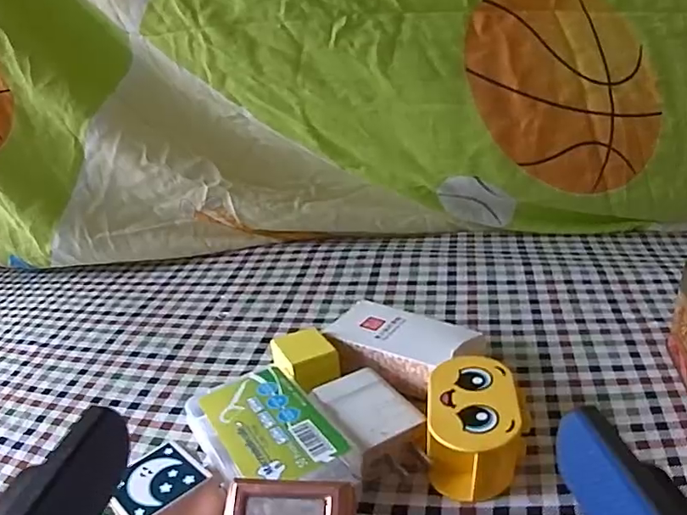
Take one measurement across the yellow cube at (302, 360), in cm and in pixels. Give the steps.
Actual size ≈ 2.9 cm
Opposite edges: (279, 368), (335, 349)
Apparent size = sqrt((335 - 279)^2 + (368 - 349)^2) = 59 px
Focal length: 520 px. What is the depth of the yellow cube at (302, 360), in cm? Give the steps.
Depth = focal length * actual size / apparent size = 520 * 2.9 / 59 = 25.6 cm
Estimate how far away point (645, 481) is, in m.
0.074
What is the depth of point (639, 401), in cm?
22.6
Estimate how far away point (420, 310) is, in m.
0.333
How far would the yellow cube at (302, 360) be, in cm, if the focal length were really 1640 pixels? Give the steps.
Depth = focal length * actual size / apparent size = 1640 * 2.9 / 59 = 80.6 cm
